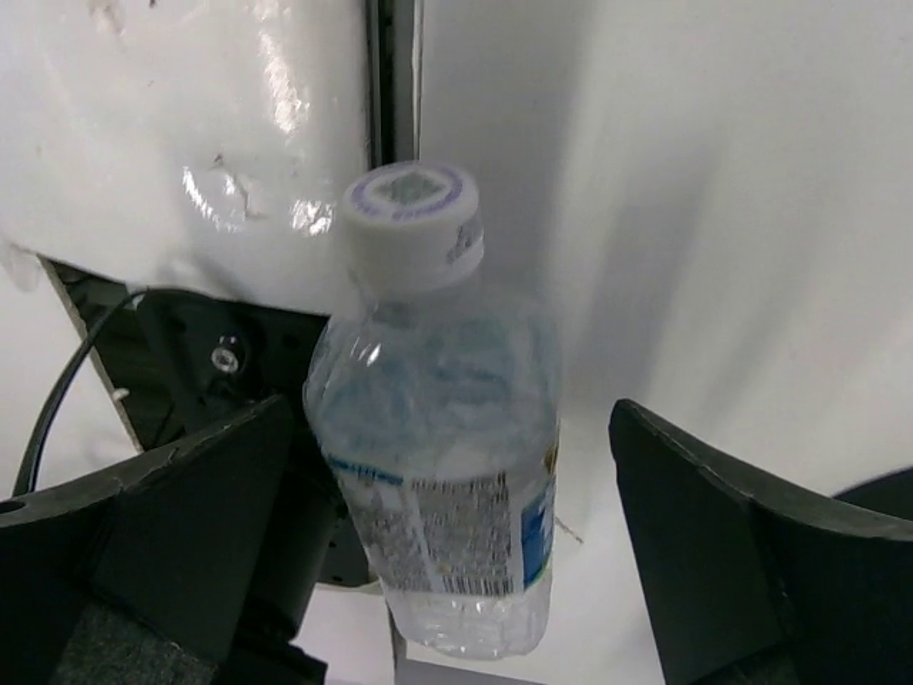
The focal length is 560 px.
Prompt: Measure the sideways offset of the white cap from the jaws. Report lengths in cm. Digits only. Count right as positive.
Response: -0.5

